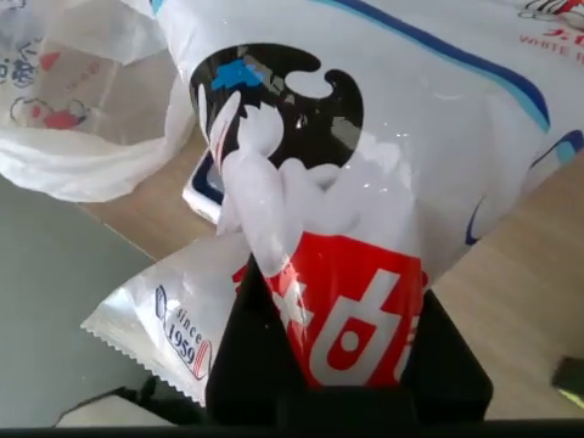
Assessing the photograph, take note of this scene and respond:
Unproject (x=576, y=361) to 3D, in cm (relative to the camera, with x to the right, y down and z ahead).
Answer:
(27.5, 13.9, 39.0)

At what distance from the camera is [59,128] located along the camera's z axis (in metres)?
0.490

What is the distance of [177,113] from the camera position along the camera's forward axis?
42.6 centimetres

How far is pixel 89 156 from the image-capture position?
39.4cm

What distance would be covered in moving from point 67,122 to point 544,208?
0.571 meters

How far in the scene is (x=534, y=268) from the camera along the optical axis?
1.384 ft

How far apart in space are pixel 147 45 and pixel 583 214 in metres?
0.551

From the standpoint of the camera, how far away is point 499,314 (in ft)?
1.353

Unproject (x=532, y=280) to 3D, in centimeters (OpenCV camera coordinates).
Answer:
(25.0, 6.4, 41.9)

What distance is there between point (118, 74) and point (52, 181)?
187 mm

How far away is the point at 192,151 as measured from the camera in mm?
476

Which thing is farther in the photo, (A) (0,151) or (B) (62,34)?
(B) (62,34)

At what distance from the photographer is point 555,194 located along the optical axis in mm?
440

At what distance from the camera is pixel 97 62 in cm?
51.4

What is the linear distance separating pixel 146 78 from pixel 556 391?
0.574 meters
